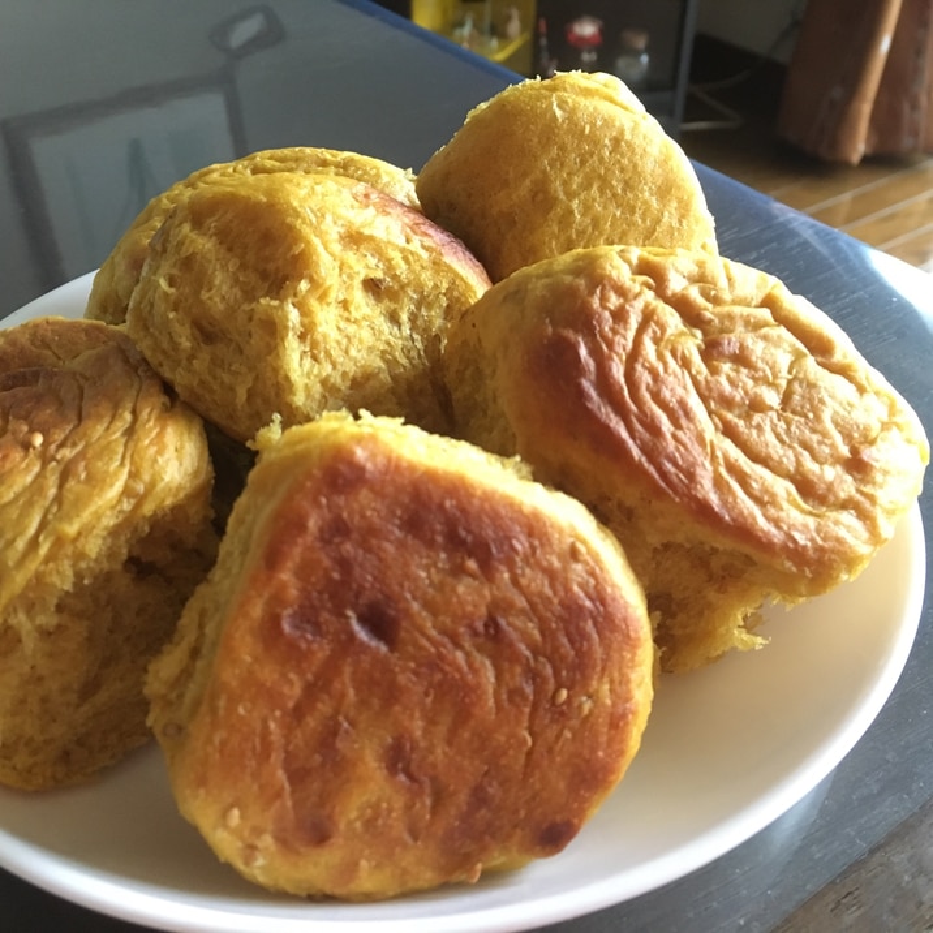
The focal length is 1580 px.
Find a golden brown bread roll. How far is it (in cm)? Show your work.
Pixel: (401, 665)
Edge pixels: (175, 794), (617, 544)
Span in the image = sqrt((617 - 175)^2 + (794 - 544)^2) = 508 px
Actual span: about 7.0 cm
Depth = focal length * actual span / span in the image = 1580 * 7.0 / 508 = 21.8 cm
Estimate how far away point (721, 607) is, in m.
0.24
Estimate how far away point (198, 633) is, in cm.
22.5
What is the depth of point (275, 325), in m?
0.23
